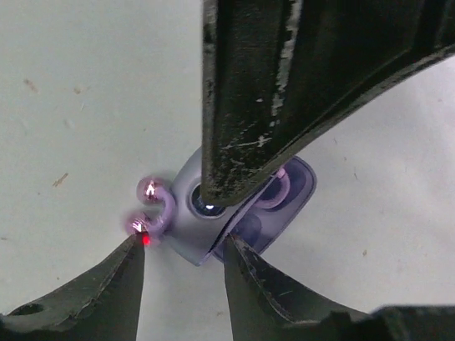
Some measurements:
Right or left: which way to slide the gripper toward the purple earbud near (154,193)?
Left
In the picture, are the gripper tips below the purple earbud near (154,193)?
Yes
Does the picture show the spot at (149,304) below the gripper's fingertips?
Yes
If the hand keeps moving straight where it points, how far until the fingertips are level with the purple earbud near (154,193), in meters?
0.023 m
